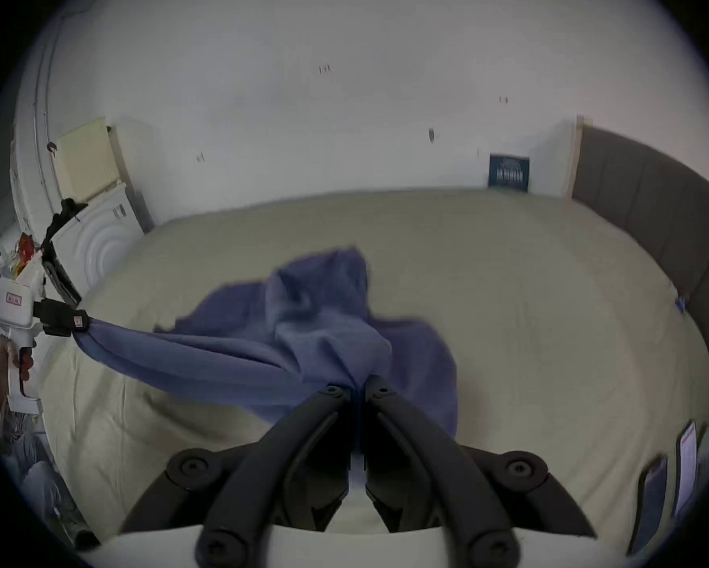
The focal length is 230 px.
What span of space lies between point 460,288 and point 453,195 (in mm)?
380

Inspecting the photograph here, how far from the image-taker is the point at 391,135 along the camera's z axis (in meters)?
0.668

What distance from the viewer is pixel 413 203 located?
1.754 feet

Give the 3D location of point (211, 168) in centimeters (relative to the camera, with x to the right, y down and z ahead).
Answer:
(-64.8, -51.3, 80.6)

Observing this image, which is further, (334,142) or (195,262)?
(334,142)

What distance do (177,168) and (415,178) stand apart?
1130 mm

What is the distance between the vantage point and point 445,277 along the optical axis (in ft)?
1.030

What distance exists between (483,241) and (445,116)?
54.2 centimetres

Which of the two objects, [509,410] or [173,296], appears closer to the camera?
[509,410]

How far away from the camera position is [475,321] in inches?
9.78

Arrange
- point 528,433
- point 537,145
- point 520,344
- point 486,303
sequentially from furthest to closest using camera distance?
1. point 537,145
2. point 486,303
3. point 520,344
4. point 528,433

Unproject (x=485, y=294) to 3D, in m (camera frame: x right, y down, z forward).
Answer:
(0.176, 0.016, 0.275)

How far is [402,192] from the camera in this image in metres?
0.607

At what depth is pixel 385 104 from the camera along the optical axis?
0.595 meters

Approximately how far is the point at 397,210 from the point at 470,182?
17.42 inches

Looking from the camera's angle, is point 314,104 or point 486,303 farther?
point 314,104

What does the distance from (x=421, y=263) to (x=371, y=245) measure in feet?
0.347

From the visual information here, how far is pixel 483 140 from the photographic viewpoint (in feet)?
2.008

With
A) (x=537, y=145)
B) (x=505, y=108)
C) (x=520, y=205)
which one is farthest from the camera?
(x=537, y=145)

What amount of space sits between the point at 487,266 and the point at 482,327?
0.123 m

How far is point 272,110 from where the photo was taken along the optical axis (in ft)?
2.085

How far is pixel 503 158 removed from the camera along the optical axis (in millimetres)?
633

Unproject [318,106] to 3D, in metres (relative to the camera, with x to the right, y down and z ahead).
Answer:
(-0.128, -0.609, 0.622)
